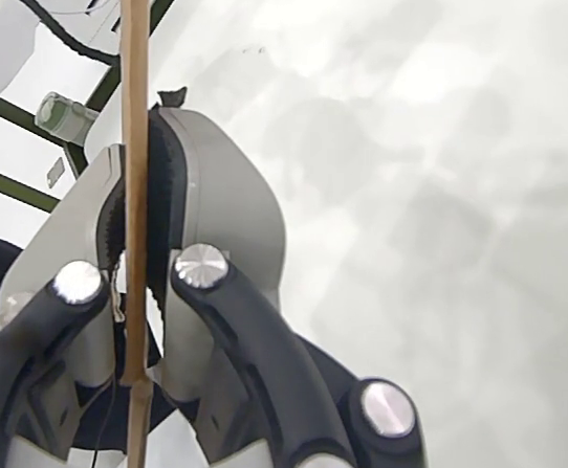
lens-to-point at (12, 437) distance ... 65 mm
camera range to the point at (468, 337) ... 299 mm
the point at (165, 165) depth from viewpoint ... 106 mm
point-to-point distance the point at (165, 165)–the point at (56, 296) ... 39 mm
